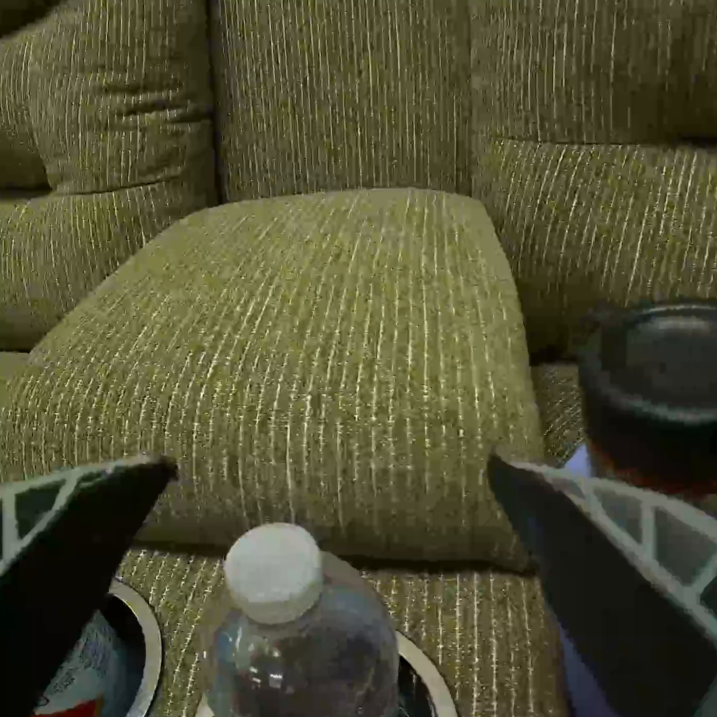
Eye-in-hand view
Going from the white cap at 273,562 to the bottle at 301,650, what are the camera-frame left/right, up/down and forward/back distances? (Unit: centimetres)
right 0.7 / down 2.4 / back 0.3
Is the width of the white cap at 273,562 small enough for fingers that open to 6 cm? (yes/no)
yes
